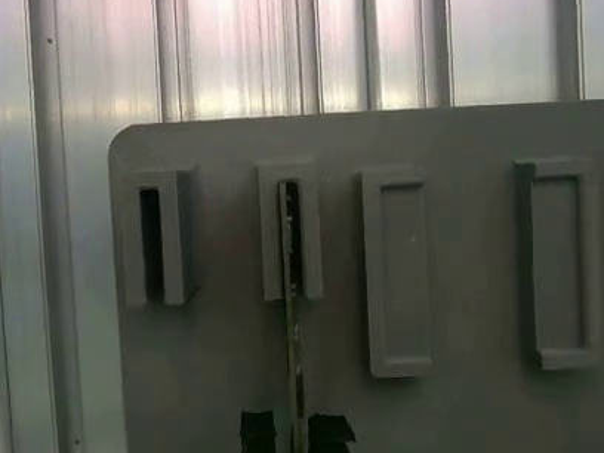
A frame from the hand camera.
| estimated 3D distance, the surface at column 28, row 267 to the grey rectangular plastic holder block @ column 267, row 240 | 8 centimetres |
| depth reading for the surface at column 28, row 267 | 18 centimetres |
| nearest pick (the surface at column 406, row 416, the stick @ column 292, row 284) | The stick @ column 292, row 284 |
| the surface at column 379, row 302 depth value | 17 centimetres |
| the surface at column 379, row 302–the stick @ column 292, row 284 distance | 3 centimetres |
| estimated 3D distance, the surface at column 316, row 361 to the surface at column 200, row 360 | 3 centimetres |
